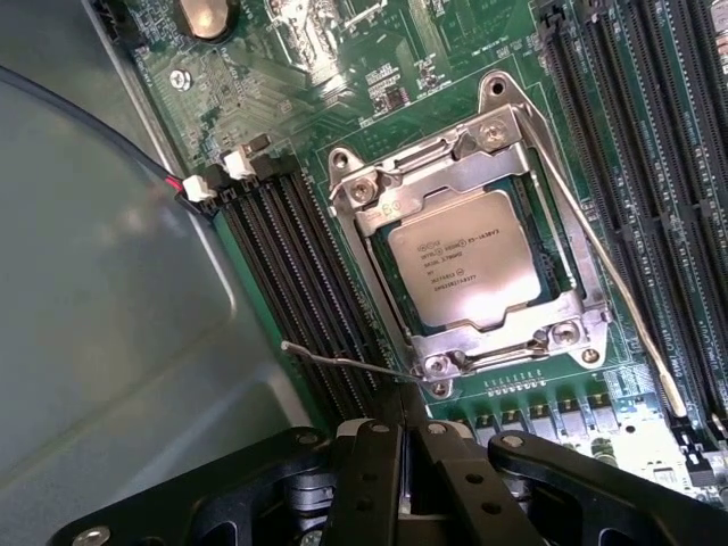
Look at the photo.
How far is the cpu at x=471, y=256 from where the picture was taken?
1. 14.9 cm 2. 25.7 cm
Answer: 1
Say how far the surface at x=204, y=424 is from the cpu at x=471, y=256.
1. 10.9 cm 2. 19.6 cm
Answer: 1
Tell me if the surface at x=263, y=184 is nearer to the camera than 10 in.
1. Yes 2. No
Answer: 1
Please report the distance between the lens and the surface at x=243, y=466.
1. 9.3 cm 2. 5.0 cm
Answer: 1
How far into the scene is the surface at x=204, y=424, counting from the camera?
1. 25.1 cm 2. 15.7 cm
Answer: 2
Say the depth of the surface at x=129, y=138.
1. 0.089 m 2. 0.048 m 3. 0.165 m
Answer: 3
